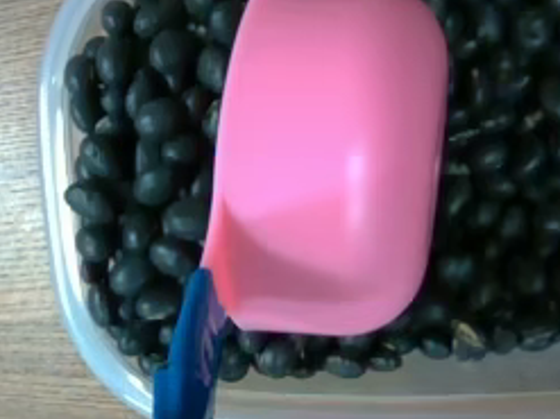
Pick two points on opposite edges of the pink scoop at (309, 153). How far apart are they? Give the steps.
Real size ≈ 4.0 cm
Opposite edges: (218, 143), (439, 169)
Size in pixels = √((439 - 218)² + (169 - 143)²) = 223 px
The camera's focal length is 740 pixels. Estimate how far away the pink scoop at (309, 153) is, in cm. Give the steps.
Distance from the camera = focal length · real size / size in pixels = 740 · 4.0 / 223 = 13.3 cm
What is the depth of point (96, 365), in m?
0.17
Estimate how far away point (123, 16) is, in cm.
16.4
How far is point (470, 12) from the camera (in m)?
0.17
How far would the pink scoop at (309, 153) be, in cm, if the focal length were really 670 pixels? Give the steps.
Distance from the camera = focal length · real size / size in pixels = 670 · 4.0 / 223 = 12.0 cm
